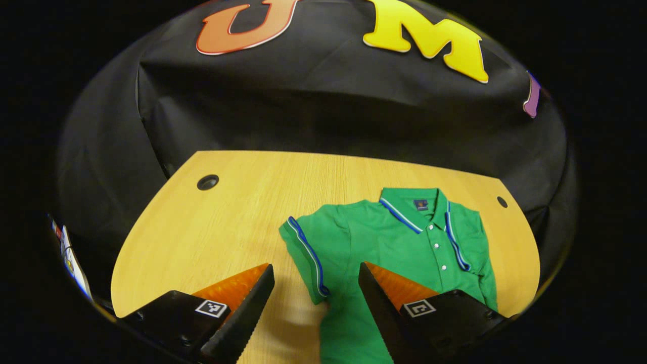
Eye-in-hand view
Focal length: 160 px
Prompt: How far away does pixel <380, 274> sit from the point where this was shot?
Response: 0.100 metres

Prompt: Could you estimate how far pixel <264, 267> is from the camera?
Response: 0.112 metres

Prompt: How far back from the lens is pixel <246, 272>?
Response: 0.097 metres

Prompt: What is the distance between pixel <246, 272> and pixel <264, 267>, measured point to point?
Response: 0.018 metres

